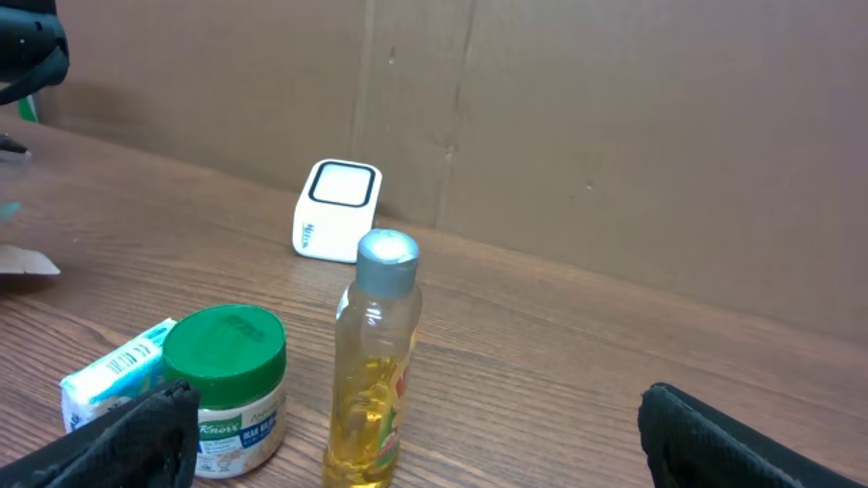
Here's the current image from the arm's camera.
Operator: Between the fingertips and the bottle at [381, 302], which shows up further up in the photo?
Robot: The bottle at [381, 302]
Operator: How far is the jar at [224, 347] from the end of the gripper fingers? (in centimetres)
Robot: 19.2 cm
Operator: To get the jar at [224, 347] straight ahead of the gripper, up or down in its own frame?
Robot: Down
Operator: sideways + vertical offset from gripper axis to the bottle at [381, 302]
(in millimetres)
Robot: Left: 24 mm; down: 46 mm
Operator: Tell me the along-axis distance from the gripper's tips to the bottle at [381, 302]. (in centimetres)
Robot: 11.3 cm
